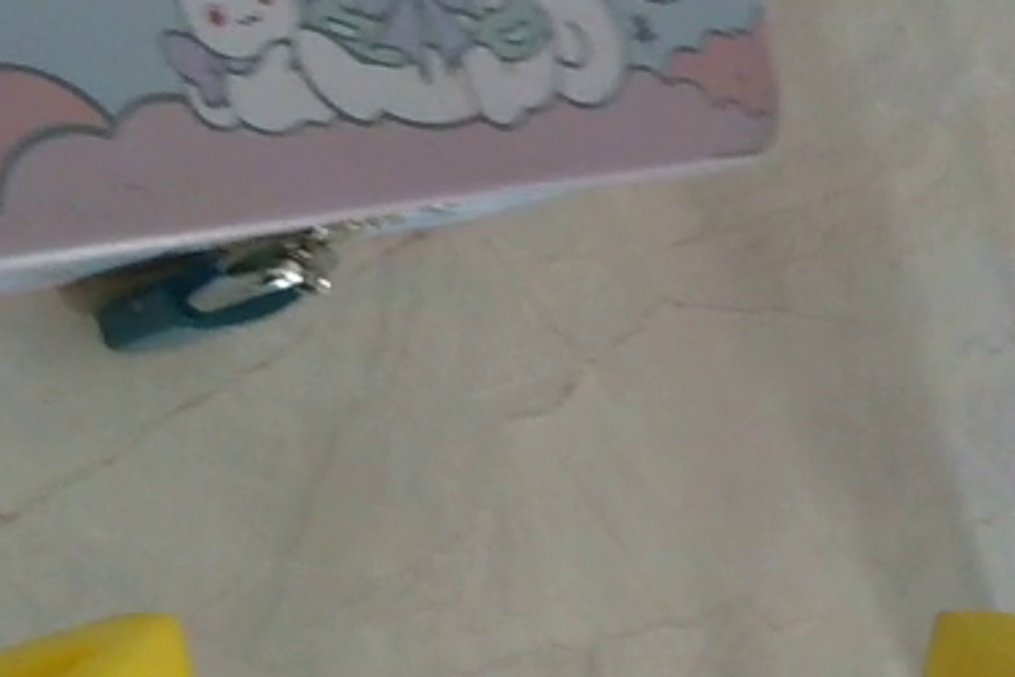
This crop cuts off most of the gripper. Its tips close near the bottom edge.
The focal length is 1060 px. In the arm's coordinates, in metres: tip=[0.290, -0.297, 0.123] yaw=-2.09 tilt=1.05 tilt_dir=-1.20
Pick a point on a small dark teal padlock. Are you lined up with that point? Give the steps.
Small dark teal padlock: pixel (208, 294)
Going straight down, the gripper lands at: (57, 635)
Offset right in the image: about 0.000 m
Offset up in the image: about 0.048 m
Image right, in the arm's axes = (cos(yaw), sin(yaw)) = (cos(-2.09), sin(-2.09)) = (-0.496, -0.868)
Image up, in the arm's axes = (-sin(yaw), cos(yaw)) = (0.868, -0.496)
Move = offset right * image right + offset up * image up = 0.000 * (-0.496, -0.868) + 0.048 * (0.868, -0.496) = (0.042, -0.024) m
Target = tip + move = (0.290, -0.297) + (0.042, -0.024) = (0.332, -0.321) m
Length of the move = sqrt(0.042^2 + (-0.024)^2) = 0.048 m
Lined up (within 0.02 m)? 0.048 >= 0.02, so no
